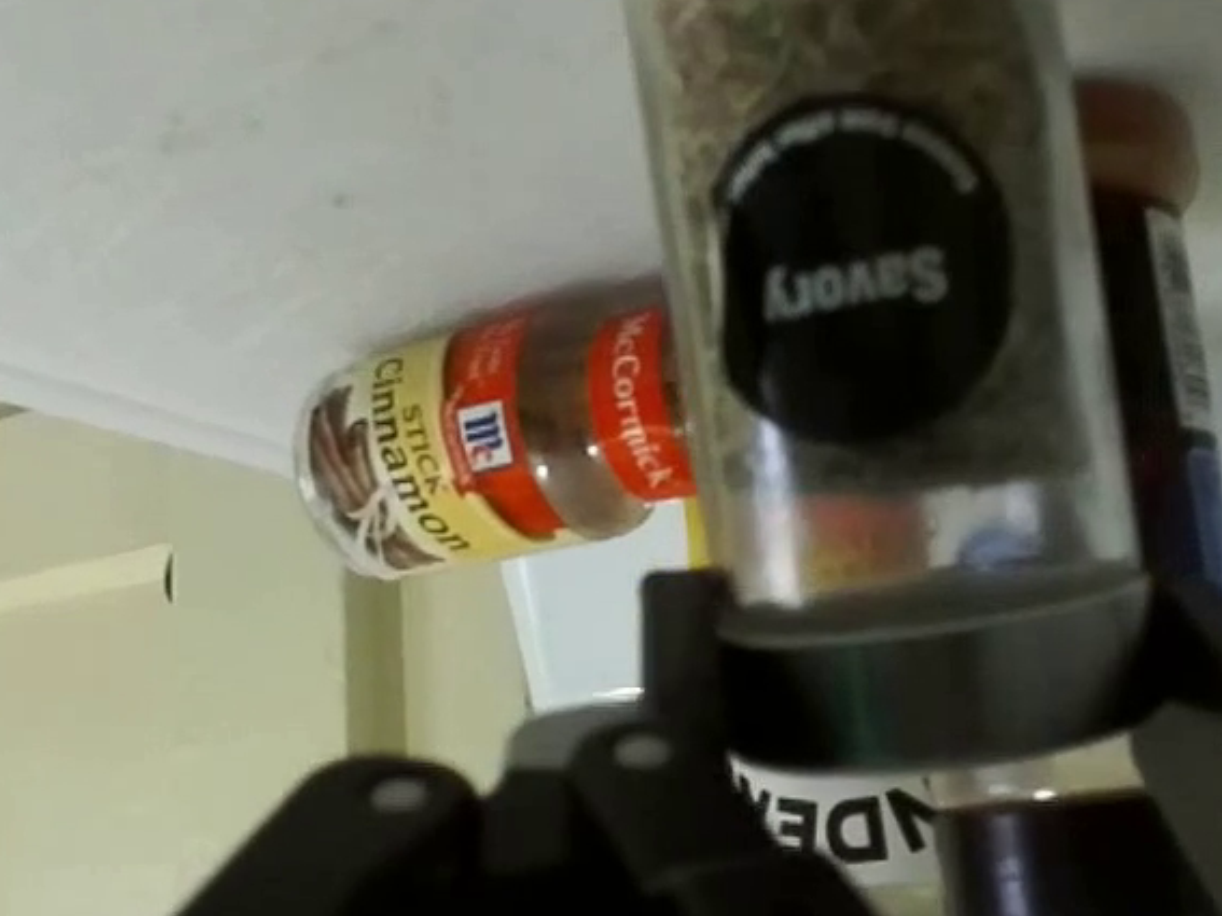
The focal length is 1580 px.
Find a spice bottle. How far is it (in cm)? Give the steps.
Position in the image: (488, 451)
Endpoints: (466, 327), (515, 554)
Size in the image = √((515 − 466)² + (554 − 327)²) = 232 px
Actual size ≈ 4.3 cm
Depth = focal length × actual size / size in the image = 1580 × 4.3 / 232 = 29.3 cm
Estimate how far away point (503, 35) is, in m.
0.199
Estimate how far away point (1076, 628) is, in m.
0.144
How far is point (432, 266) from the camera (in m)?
0.276
